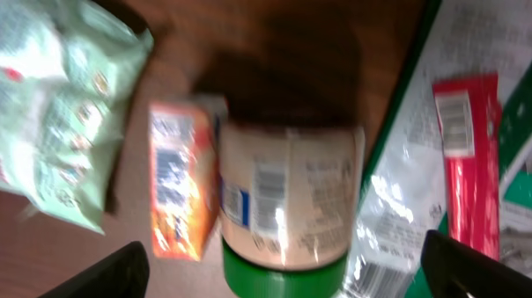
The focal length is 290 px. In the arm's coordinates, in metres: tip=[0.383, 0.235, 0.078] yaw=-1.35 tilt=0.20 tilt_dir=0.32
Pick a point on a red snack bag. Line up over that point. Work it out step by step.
Red snack bag: at (469, 108)
Going straight down, the gripper lands at: (277, 234)
Gap right in the picture ≈ 0.097 m
Gap up in the picture ≈ 0.048 m
Picture right, in the arm's axes = (cos(yaw), sin(yaw)) = (cos(-1.35), sin(-1.35)) = (0.219, -0.976)
Picture up, in the arm's axes = (-sin(yaw), cos(yaw)) = (0.976, 0.219)
Move = gap right * picture right + gap up * picture up = 0.097 * (0.219, -0.976) + 0.048 * (0.976, 0.219) = (0.068, -0.084) m
Goal = tip + move = (0.383, 0.235) + (0.068, -0.084) = (0.451, 0.151) m
Distance to move = sqrt(0.068^2 + (-0.084)^2) = 0.108 m
Lined up already (within 0.02 m)? 0.108 >= 0.02, so no
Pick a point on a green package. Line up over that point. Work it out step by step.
Green package: at (75, 44)
Going straight down, the gripper lands at: (277, 234)
Gap right in the picture ≈ -0.097 m
Gap up in the picture ≈ 0.077 m
Picture right, in the arm's axes = (cos(yaw), sin(yaw)) = (cos(-1.35), sin(-1.35)) = (0.219, -0.976)
Picture up, in the arm's axes = (-sin(yaw), cos(yaw)) = (0.976, 0.219)
Move = gap right * picture right + gap up * picture up = -0.097 * (0.219, -0.976) + 0.077 * (0.976, 0.219) = (0.054, 0.112) m
Goal = tip + move = (0.383, 0.235) + (0.054, 0.112) = (0.437, 0.347) m
Distance to move = sqrt(0.054^2 + 0.112^2) = 0.124 m
Lined up already (within 0.02 m)? 0.124 >= 0.02, so no
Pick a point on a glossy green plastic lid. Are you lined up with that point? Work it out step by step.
Glossy green plastic lid: at (281, 291)
Going straight down, the gripper lands at: (277, 234)
Gap right in the picture ≈ 0.002 m
Gap up in the picture ≈ -0.028 m
Picture right, in the arm's axes = (cos(yaw), sin(yaw)) = (cos(-1.35), sin(-1.35)) = (0.219, -0.976)
Picture up, in the arm's axes = (-sin(yaw), cos(yaw)) = (0.976, 0.219)
Move = gap right * picture right + gap up * picture up = 0.002 * (0.219, -0.976) + (-0.028) * (0.976, 0.219) = (-0.027, -0.008) m
Goal = tip + move = (0.383, 0.235) + (-0.027, -0.008) = (0.356, 0.227) m
Distance to move = sqrt((-0.027)^2 + (-0.008)^2) = 0.028 m
Lined up (within 0.02 m)? 0.028 >= 0.02, so no
